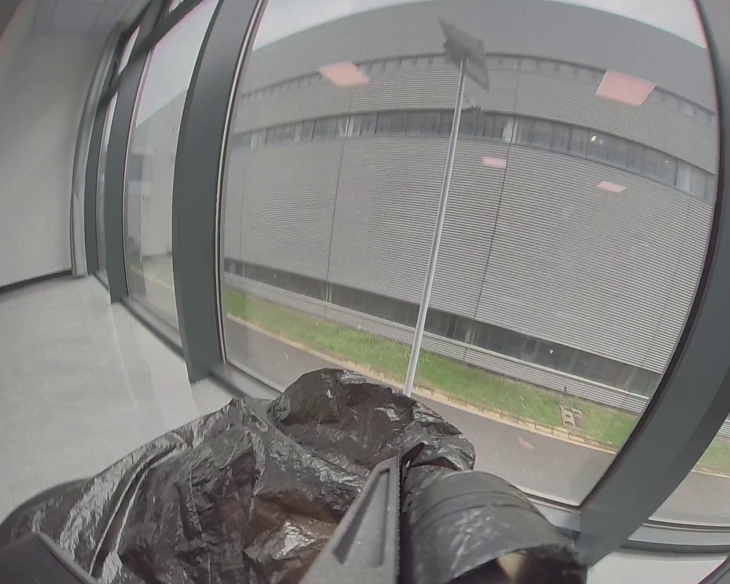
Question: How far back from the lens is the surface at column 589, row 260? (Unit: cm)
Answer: 45.5 centimeters

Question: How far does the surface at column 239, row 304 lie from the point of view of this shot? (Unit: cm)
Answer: 91.4 centimeters

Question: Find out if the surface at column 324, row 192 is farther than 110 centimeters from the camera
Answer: nope

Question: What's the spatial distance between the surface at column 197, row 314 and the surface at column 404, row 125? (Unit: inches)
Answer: 36.7 inches

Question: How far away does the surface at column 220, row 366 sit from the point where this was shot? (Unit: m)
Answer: 1.054 meters

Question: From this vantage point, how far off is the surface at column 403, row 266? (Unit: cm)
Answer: 62.2 centimeters

